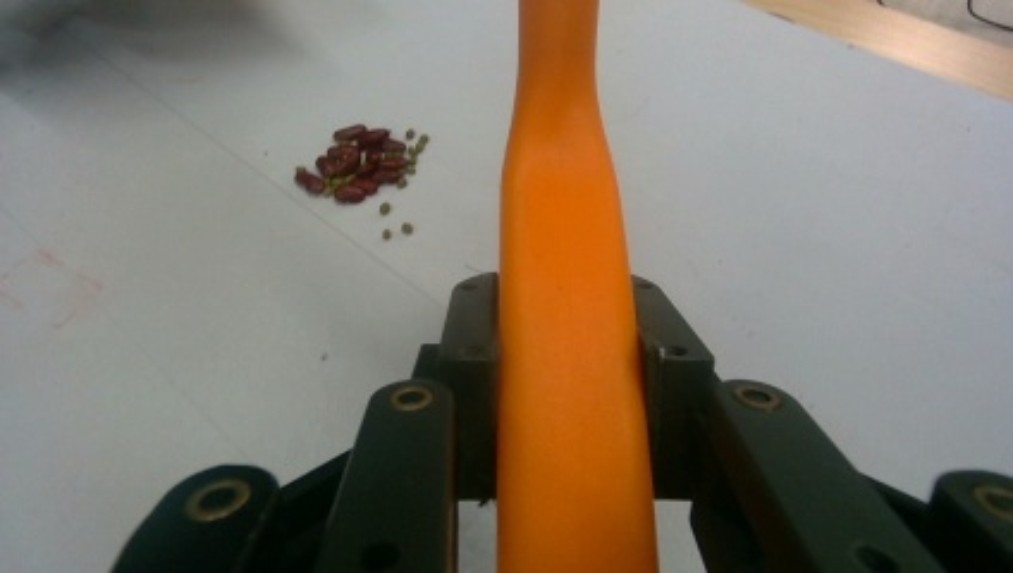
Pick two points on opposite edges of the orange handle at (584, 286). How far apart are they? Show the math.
True size ~ 2.2 cm
Opposite edges: (502, 286), (631, 286)
Size in pixels = 631 - 502 = 129 px
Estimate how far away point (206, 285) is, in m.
0.227
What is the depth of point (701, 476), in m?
0.075
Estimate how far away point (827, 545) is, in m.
0.047
